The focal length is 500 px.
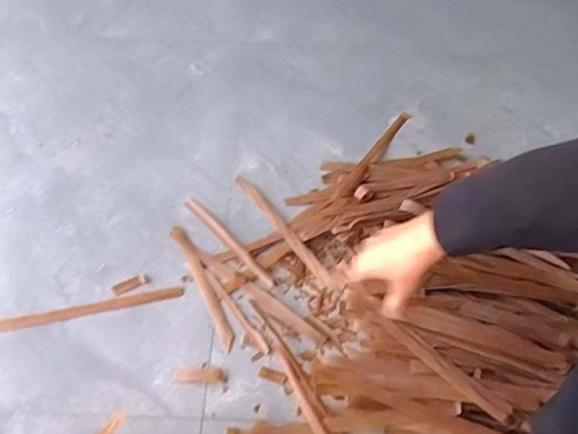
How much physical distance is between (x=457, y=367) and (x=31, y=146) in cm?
79.5

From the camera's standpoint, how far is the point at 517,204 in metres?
0.364

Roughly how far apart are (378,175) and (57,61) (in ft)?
2.278

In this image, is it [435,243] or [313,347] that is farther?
[313,347]

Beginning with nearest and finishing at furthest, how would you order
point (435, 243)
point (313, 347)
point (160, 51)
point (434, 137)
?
point (435, 243), point (313, 347), point (434, 137), point (160, 51)

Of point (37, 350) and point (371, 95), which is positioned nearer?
point (37, 350)

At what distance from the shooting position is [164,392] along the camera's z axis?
0.667 m

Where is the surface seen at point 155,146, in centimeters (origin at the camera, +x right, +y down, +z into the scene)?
(-24.4, -13.0, 91.1)

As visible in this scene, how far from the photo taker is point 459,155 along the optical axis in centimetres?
91.2

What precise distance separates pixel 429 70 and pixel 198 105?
479 millimetres

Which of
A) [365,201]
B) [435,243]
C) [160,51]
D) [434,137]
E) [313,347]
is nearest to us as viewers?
[435,243]

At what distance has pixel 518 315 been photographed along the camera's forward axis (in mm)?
683

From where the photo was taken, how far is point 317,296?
746 millimetres

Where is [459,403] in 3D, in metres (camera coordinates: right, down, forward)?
(0.211, 0.230, 0.615)

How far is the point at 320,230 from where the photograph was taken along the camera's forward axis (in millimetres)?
785

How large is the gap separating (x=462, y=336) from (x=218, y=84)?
660 mm

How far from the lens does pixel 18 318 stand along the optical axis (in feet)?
2.354

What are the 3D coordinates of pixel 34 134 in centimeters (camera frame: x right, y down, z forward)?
(-46.6, -15.2, 91.6)

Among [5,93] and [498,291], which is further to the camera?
[5,93]

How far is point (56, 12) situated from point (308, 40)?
0.570 metres

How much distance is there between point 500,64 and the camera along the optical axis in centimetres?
104.2

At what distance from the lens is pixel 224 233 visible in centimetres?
80.4

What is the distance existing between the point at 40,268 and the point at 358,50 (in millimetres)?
742
